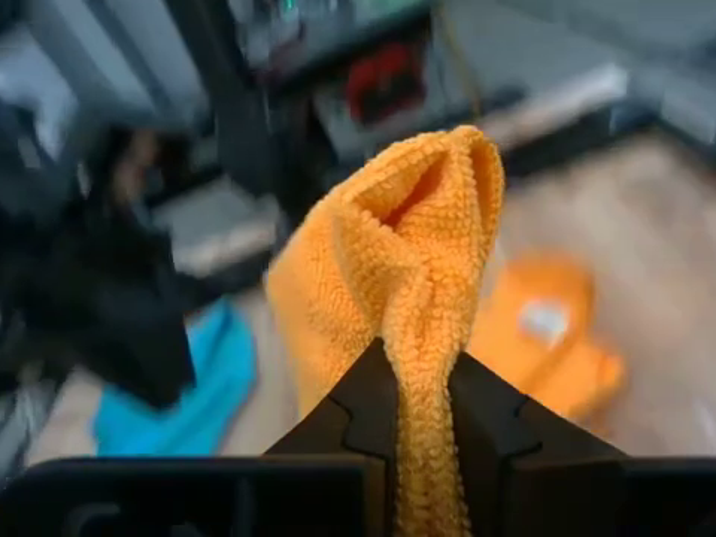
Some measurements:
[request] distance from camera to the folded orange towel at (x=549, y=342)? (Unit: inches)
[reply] 11.2 inches.
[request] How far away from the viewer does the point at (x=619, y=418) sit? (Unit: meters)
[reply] 0.282 meters.
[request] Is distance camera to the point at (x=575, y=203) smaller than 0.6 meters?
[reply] Yep.
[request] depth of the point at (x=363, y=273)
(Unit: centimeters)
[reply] 10.2 centimeters.
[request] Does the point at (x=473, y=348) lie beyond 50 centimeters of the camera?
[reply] Nope.
